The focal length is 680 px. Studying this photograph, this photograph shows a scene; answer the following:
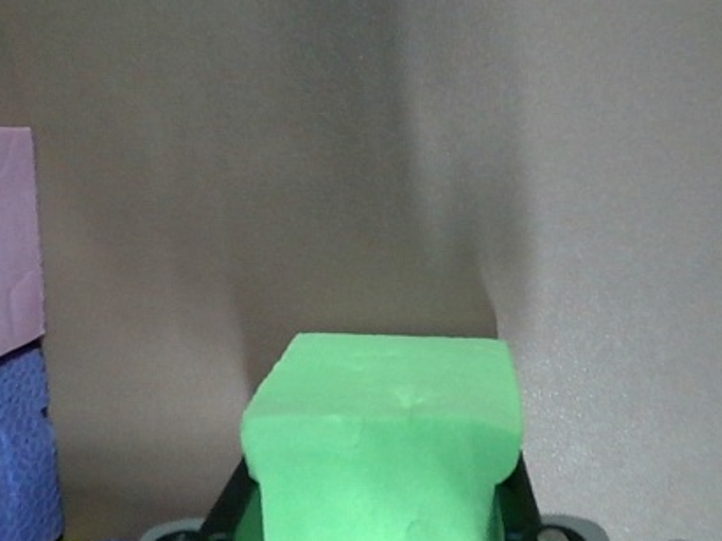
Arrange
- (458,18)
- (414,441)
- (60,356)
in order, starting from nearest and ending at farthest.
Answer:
1. (414,441)
2. (458,18)
3. (60,356)

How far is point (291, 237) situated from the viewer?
7.82 inches

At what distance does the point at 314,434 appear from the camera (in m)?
0.137

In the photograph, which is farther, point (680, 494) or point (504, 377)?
point (680, 494)

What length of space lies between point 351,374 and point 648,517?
0.114 meters

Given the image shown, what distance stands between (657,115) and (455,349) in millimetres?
88

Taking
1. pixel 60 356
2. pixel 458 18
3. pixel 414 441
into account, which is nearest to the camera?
pixel 414 441

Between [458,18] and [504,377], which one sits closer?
[504,377]

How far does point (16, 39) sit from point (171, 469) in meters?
0.132

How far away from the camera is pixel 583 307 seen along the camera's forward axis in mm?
194

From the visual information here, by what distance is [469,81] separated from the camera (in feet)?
0.612

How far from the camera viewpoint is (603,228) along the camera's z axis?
0.190 metres

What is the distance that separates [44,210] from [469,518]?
14.6 cm

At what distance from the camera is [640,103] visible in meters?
0.183

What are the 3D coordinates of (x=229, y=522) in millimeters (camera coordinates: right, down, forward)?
(-24, 46, 130)

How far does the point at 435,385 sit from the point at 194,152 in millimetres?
99

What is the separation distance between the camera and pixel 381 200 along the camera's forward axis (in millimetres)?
195

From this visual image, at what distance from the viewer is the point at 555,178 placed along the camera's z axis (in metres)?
0.189

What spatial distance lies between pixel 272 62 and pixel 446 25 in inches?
1.96

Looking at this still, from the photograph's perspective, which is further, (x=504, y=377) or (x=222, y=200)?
(x=222, y=200)

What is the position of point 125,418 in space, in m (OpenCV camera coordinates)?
(-0.069, 0.044, 0.212)

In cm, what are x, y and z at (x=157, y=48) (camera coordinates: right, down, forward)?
(-5.7, -6.2, 19.4)

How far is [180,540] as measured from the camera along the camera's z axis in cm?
12.1
